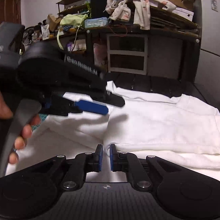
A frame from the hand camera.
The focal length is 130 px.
(1) If you measured straight from point x=164, y=152 to the cluttered dark shelf at pixel x=141, y=28 with a ruler, what would you get?
A) 19 centimetres
B) 41 centimetres
C) 87 centimetres
Solution: C
(2) So is the cluttered dark shelf at pixel x=141, y=28 further from the camera than 49 centimetres, would you say?
A) No
B) Yes
Solution: B
(3) Give the depth of point x=168, y=70 relative to the camera.
A) 501 centimetres
B) 213 centimetres
C) 327 centimetres
D) 139 centimetres
Solution: D
(4) what's the real distance point x=125, y=88 to point x=168, y=70
A) 277 centimetres
B) 129 centimetres
C) 189 centimetres
Solution: B
(5) Work out how far point x=181, y=112 is from the camera's viewpoint.
A) 22 centimetres
B) 40 centimetres
C) 70 centimetres
D) 124 centimetres
Solution: A
(6) distance point x=181, y=112 and point x=5, y=90
A) 40 centimetres
B) 28 centimetres
Solution: B
(7) What distance is there between point x=54, y=148 and point x=66, y=46?
A) 434 centimetres
B) 146 centimetres
C) 85 centimetres
D) 252 centimetres
Solution: B
(8) Between point x=66, y=46 and point x=164, y=152, which is nearer the lens?
A) point x=164, y=152
B) point x=66, y=46
Solution: A
